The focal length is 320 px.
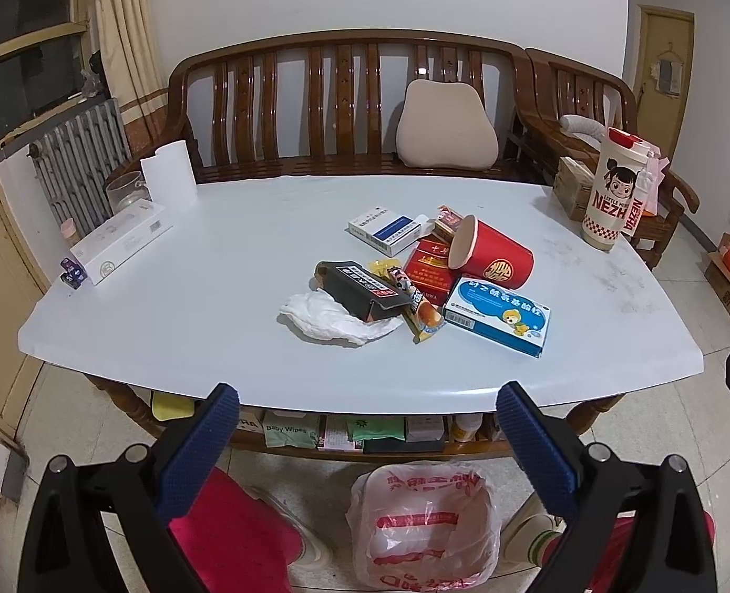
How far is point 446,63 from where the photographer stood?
110.6 centimetres

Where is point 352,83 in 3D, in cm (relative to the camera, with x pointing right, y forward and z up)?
(-5.6, 116.7, 91.1)

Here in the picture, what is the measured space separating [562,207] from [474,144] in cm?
73.7

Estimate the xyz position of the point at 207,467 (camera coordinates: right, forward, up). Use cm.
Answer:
(-4.8, 8.0, -5.2)

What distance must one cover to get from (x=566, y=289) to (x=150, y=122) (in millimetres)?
1570

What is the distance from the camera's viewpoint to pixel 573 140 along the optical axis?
0.911 meters

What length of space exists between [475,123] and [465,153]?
0.144 metres

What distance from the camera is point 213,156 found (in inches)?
53.49

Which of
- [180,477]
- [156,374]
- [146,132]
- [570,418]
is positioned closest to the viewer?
[180,477]

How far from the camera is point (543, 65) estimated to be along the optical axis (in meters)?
1.003

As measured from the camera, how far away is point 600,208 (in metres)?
0.382

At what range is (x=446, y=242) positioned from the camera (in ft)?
1.307

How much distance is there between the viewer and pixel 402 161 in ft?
4.047

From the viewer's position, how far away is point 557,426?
2.99 inches

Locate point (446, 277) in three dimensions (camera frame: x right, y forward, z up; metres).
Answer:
(0.091, 0.349, 0.021)

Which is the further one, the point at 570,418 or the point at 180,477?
the point at 570,418

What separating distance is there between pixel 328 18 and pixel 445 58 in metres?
0.543

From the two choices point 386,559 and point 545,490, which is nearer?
point 545,490

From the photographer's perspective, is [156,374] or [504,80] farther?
[504,80]

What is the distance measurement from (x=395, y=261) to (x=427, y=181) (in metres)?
0.296

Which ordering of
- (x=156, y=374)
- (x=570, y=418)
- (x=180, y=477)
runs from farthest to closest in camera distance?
(x=570, y=418), (x=156, y=374), (x=180, y=477)

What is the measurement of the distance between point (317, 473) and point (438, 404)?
1.786 ft

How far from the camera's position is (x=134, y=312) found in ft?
1.144
